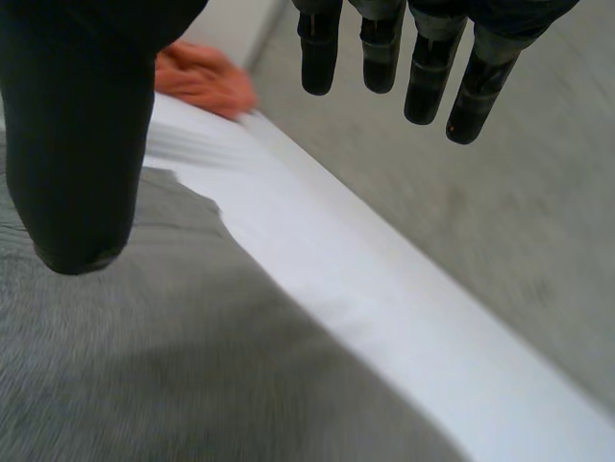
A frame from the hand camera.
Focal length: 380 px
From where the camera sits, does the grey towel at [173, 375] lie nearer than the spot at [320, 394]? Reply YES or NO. YES.
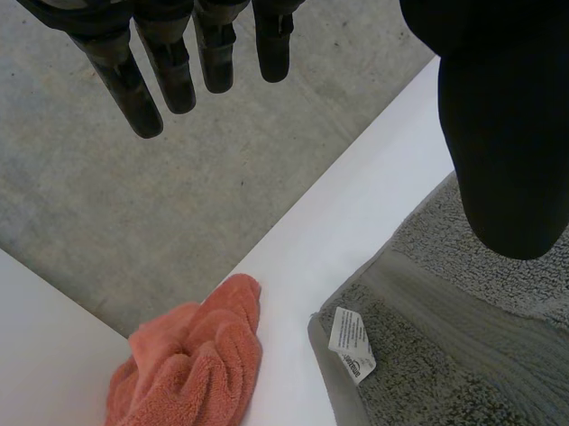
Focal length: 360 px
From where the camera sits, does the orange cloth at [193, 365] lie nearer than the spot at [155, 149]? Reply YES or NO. YES.
